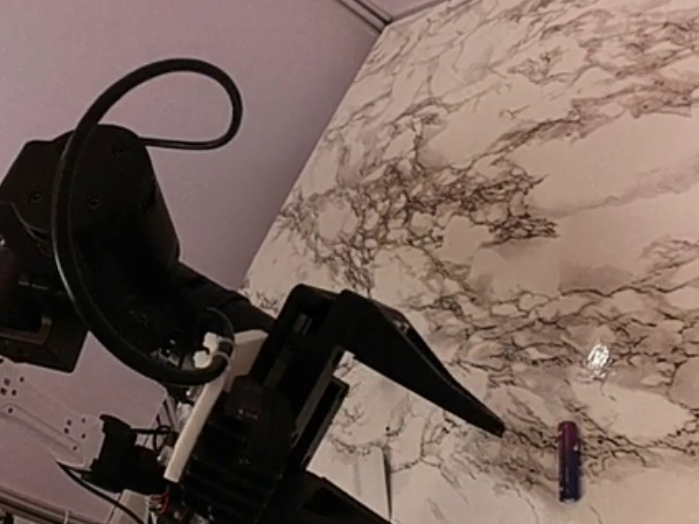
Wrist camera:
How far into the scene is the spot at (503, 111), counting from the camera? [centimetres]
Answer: The depth is 48.4 centimetres.
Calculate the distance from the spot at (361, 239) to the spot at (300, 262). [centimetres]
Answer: About 13.3 centimetres.
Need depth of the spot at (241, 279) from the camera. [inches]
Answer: Approximately 35.5 inches.
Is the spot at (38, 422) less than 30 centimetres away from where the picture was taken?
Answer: No.
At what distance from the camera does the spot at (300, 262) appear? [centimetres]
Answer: Roughly 69.7 centimetres.
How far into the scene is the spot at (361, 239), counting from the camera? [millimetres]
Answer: Looks like 588 millimetres.
